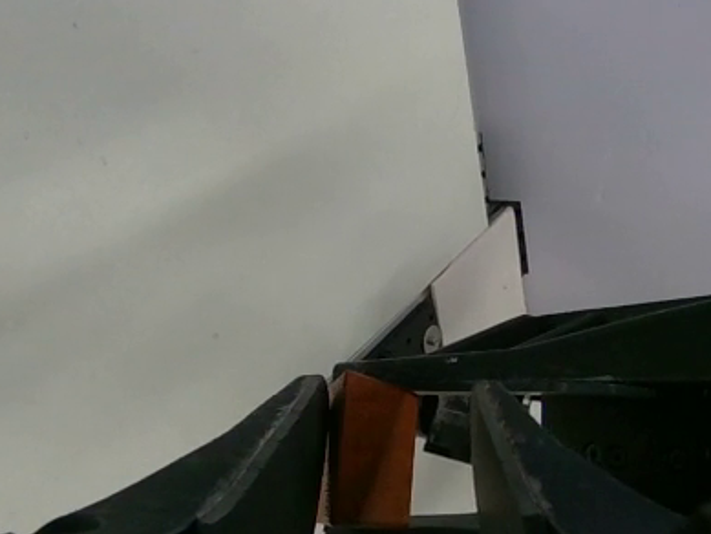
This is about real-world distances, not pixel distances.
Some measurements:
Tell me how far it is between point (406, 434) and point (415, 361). 0.7 in.
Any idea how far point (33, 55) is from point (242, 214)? 6.2 in.
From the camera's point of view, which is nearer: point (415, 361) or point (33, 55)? Point (415, 361).
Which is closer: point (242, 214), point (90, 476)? Point (90, 476).
